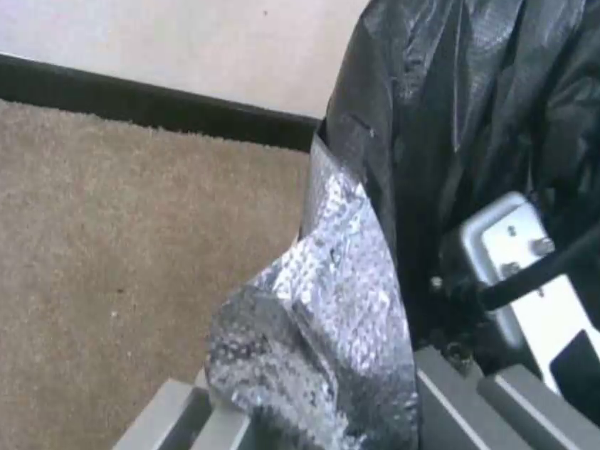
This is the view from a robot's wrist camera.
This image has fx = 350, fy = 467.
Could you check if point (171, 147) is closer to the camera than 13 inches? Format: JSON
Answer: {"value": false}
Distance between point (216, 288) and point (346, 16) please
Report lengths in inches. Format: JSON
Answer: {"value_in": 12.2}
How far away does point (24, 188) sit from the point where this was shot? Report lengths in inches. Format: JSON
Answer: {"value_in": 16.3}
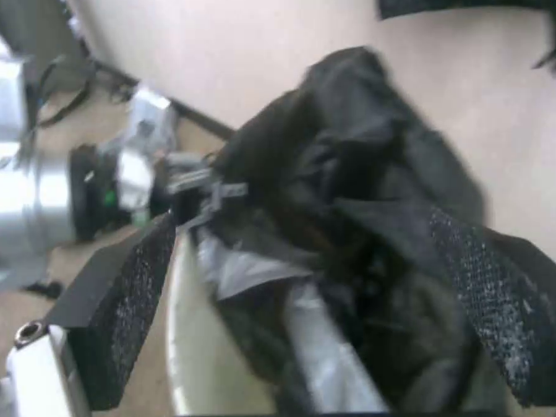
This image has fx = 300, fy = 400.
Could you check if point (462, 58) is closer to the camera than 40 inches? Format: JSON
Answer: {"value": true}
Distance between point (475, 147) and point (462, 58) please
Report lengths in inches. Format: JSON
Answer: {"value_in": 4.6}
How far away does point (475, 147) sit from the point where this was shot? Report lengths in inches. Format: JSON
Answer: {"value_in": 19.6}
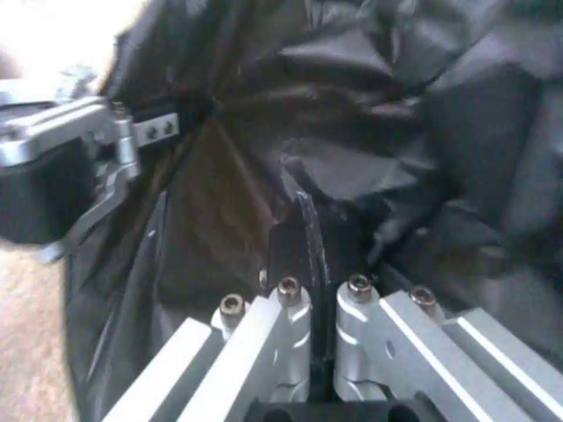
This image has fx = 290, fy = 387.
Could you check if point (60, 389) is closer to the camera than 10 inches? Format: JSON
Answer: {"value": false}
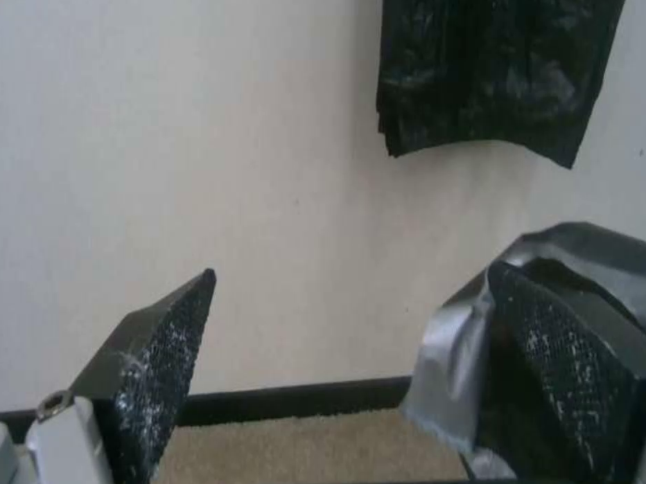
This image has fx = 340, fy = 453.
Could you check if point (347, 342) is closer to the camera than 9.9 inches? Format: JSON
Answer: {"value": false}
